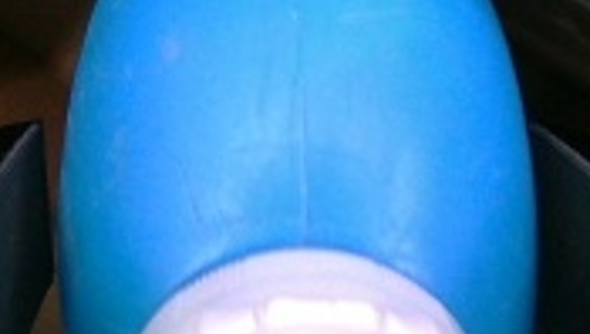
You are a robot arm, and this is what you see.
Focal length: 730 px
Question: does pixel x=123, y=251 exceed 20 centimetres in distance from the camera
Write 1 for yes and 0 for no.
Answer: 0

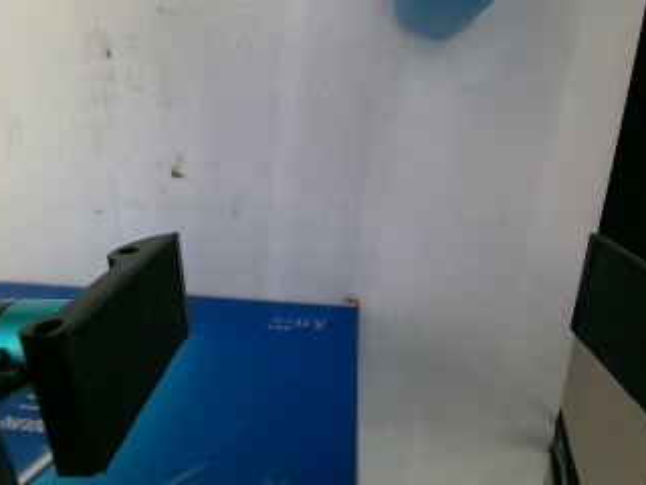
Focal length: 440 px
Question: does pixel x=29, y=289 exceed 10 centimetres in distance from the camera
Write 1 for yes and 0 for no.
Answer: 1

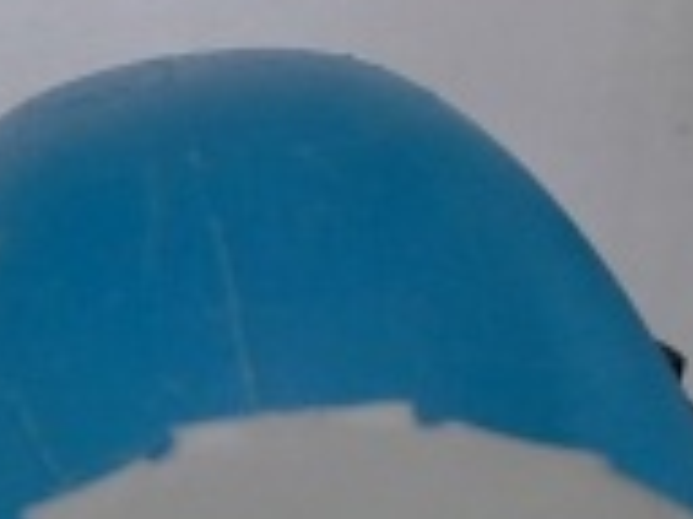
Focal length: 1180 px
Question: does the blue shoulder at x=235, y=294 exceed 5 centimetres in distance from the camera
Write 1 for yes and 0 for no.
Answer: 1

